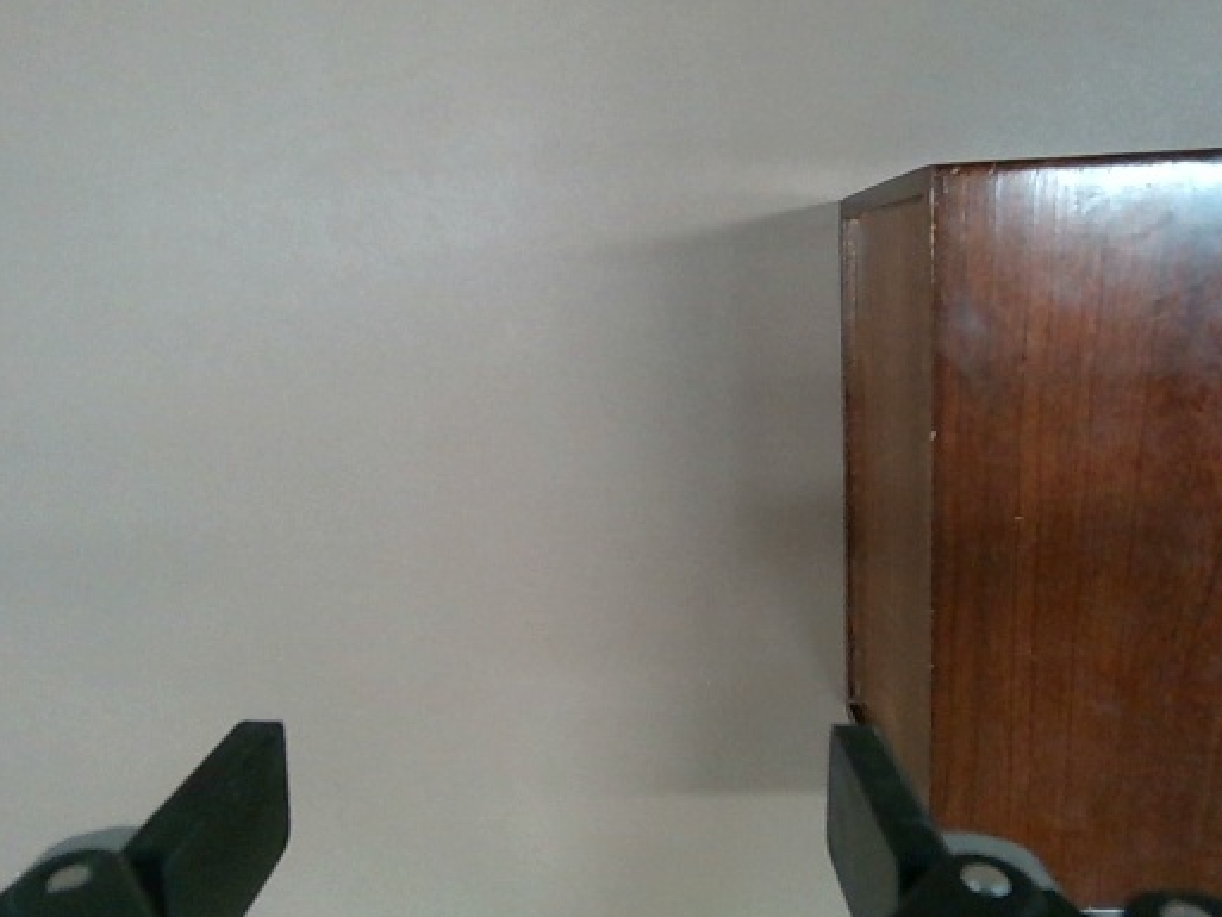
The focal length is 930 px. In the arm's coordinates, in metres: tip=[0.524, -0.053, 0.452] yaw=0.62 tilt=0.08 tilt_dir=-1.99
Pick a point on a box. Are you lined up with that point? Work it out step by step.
Box: pixel (1144, 558)
Where the gripper would land: (645, 430)
Error right in the image ≈ 0.224 m
Error up in the image ≈ -0.031 m
Image right, in the arm's axes = (cos(yaw), sin(yaw)) = (cos(0.62), sin(0.62)) = (0.814, 0.581)
Image up, in the arm's axes = (-sin(yaw), cos(yaw)) = (-0.581, 0.814)
Move = error right × image right + error up × image up = 0.224 × (0.814, 0.581) + (-0.031) × (-0.581, 0.814) = (0.200, 0.105) m
Target = tip + move = (0.524, -0.053) + (0.200, 0.105) = (0.724, 0.052) m
Distance to move = √(0.200² + 0.105²) = 0.226 m
Lined up (within 0.02 m)? 0.226 ≥ 0.02, so no
